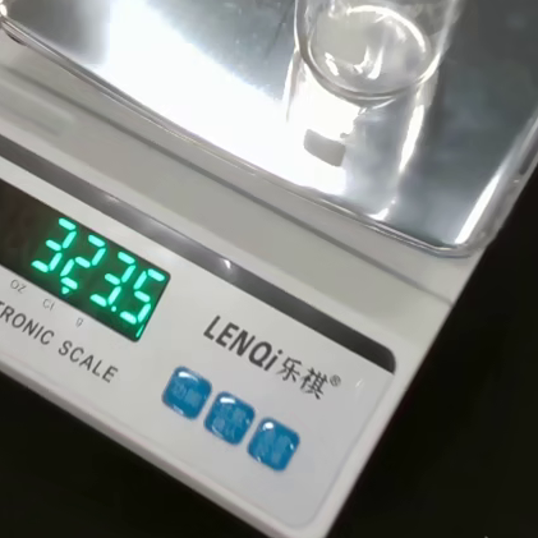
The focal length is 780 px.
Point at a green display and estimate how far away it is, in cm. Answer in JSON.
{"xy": [41, 244], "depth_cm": 25.9}
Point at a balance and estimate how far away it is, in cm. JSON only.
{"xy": [124, 211], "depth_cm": 25.4}
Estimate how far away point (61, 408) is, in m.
0.286
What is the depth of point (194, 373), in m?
0.247
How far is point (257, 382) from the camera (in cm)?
24.3
